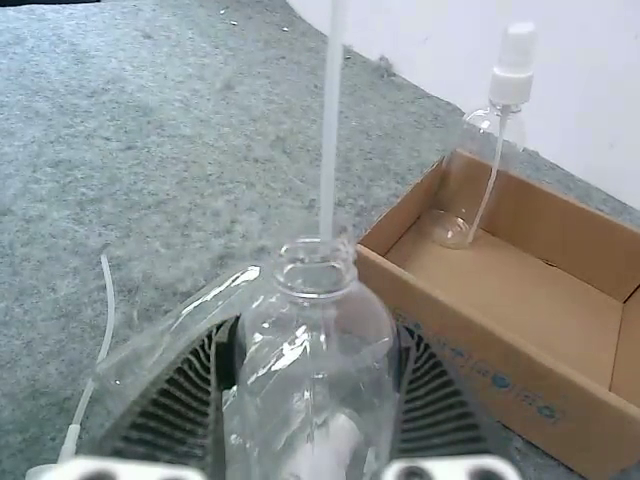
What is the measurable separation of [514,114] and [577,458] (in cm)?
19.0

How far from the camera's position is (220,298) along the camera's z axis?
261 millimetres

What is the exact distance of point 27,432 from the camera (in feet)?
0.629

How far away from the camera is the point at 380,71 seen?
1.827 ft

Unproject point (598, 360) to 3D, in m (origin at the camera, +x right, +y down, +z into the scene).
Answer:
(0.164, 0.073, 0.276)

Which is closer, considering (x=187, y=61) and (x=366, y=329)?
(x=366, y=329)

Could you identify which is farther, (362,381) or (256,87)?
(256,87)

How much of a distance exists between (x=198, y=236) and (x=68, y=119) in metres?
0.172

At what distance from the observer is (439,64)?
51.5cm

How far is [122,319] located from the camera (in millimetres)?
240

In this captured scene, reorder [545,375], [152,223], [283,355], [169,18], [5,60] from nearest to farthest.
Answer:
[283,355]
[545,375]
[152,223]
[5,60]
[169,18]

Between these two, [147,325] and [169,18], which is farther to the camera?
[169,18]

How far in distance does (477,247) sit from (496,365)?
12.7cm

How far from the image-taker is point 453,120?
1.618 feet

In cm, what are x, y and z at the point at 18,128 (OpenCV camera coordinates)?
(-23.8, -8.6, 34.4)

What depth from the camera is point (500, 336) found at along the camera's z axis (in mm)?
216

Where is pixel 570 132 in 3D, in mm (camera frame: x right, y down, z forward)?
(234, -105, 440)

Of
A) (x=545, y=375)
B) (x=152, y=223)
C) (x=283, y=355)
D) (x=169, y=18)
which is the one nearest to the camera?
(x=283, y=355)

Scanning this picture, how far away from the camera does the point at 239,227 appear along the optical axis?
30.9 centimetres

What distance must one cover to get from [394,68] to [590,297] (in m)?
0.366

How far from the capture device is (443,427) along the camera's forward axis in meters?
0.087

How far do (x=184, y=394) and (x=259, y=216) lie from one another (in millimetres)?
232

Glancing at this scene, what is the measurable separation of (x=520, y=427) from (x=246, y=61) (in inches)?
17.71
